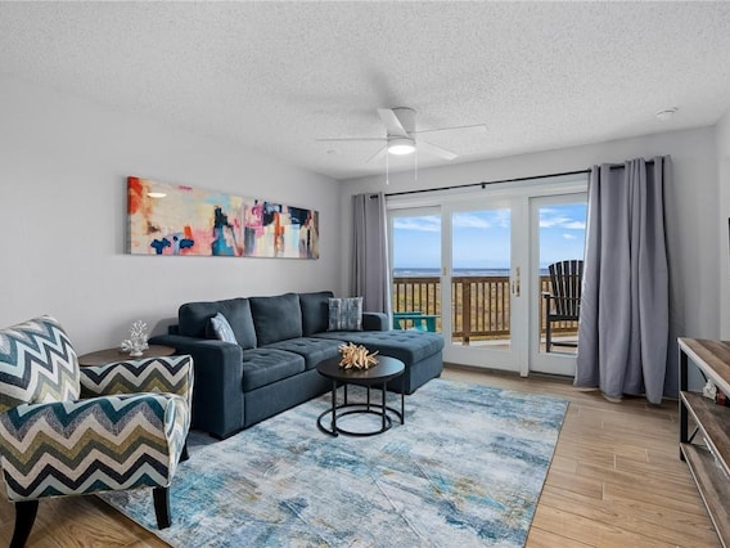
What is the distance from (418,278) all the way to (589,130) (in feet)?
8.17

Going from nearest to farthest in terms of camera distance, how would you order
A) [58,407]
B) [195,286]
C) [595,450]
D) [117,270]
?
[58,407] < [595,450] < [117,270] < [195,286]

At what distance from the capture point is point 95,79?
2.56m

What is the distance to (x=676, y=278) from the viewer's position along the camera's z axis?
356cm

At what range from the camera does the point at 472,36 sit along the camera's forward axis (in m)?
2.09

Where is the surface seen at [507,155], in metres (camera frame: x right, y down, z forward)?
(1.55, -1.30, 4.32)

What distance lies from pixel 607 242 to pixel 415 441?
262 centimetres

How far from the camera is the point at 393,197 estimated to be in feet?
16.8

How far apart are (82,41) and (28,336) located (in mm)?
1569

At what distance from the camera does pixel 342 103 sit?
2930 millimetres

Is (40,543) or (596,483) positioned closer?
(40,543)

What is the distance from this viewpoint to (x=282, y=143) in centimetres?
392

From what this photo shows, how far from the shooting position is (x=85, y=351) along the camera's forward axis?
285 centimetres

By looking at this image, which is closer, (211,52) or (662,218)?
(211,52)

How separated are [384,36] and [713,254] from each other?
3.36 metres

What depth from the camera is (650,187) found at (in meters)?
3.59

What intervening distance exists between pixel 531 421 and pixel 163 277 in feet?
10.5

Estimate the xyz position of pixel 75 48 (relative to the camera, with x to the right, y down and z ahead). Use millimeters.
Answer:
(-1607, -1251, 2213)

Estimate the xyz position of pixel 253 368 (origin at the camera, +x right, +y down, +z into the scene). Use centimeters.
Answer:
(-83, 70, 297)

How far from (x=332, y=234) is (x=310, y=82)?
9.40 ft

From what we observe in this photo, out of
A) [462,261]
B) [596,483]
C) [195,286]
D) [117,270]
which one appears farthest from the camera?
[462,261]

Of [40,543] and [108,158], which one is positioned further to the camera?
[108,158]

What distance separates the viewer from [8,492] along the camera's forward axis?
166 cm
